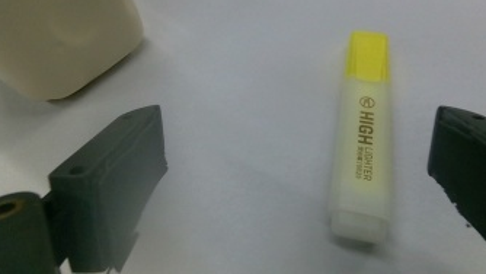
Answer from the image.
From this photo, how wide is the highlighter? ~2.4 cm.
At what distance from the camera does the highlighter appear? ~14.5 cm.
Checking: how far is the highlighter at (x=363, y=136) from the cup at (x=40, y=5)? ~15.9 cm.
